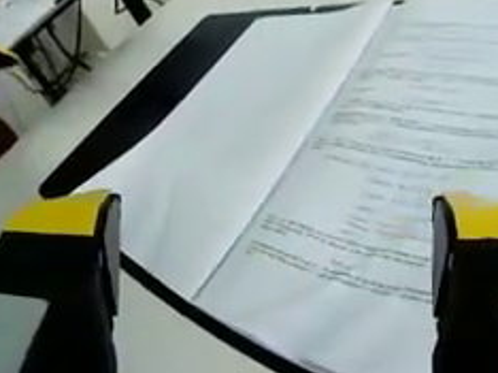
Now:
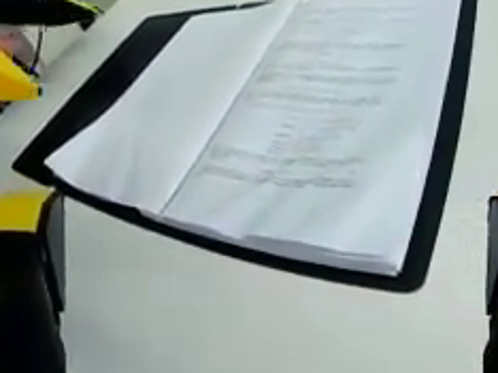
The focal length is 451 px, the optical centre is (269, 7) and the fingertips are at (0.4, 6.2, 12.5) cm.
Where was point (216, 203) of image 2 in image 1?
[266, 302]
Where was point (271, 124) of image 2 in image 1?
[349, 190]
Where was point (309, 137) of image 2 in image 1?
[401, 216]
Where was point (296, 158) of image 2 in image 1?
[381, 248]
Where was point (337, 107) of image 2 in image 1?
[441, 172]
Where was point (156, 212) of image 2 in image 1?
[187, 296]
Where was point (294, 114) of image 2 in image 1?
[382, 176]
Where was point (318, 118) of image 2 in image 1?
[414, 186]
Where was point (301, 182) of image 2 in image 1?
[385, 288]
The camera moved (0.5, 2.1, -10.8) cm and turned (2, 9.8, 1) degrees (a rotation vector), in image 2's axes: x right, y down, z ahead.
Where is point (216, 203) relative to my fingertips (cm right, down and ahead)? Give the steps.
Match in image 1: (266, 302)
Lens distortion: too large to triangulate
Estimated depth ≈ 30.3 cm
Right of the camera ≈ -3.8 cm
Down from the camera ≈ 14.1 cm
From the fingertips = (right, down, depth) - fingertips = (-3.8, 14.1, 30.3) - (0.4, 6.2, 12.5) = (-4.2, 7.9, 17.8) cm
Between the fingers? no
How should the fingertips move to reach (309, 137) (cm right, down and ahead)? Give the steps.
Match in image 1: (401, 216)
Lens distortion: too large to triangulate
Estimated depth ≈ 32.7 cm
Right of the camera ≈ 3.0 cm
Down from the camera ≈ 9.7 cm
From the fingertips = (right, down, depth) - fingertips = (3.0, 9.7, 32.7) - (0.4, 6.2, 12.5) = (2.6, 3.5, 20.2) cm
Between the fingers? no
